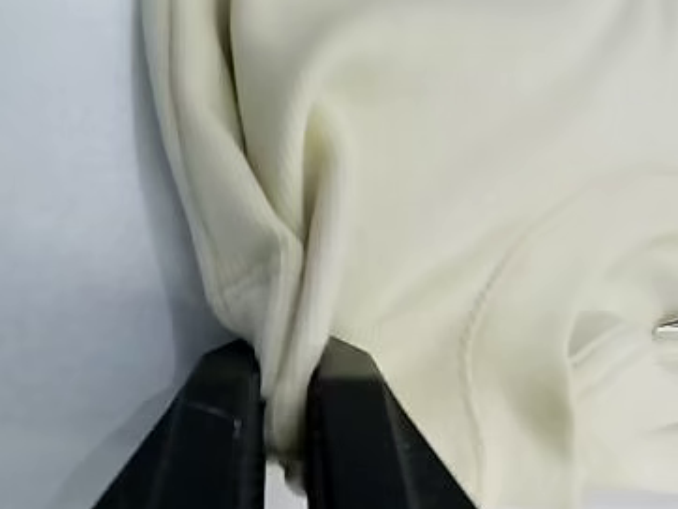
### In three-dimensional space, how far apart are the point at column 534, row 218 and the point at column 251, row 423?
It's about 8.3 cm.

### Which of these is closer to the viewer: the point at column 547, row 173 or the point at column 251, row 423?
The point at column 251, row 423 is closest.

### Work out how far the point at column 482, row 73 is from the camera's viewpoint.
Somewhere near 11.7 cm.

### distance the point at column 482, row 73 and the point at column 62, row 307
8.8 cm or so.

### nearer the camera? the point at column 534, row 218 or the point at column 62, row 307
The nearer one is the point at column 62, row 307.

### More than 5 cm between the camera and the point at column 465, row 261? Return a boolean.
true

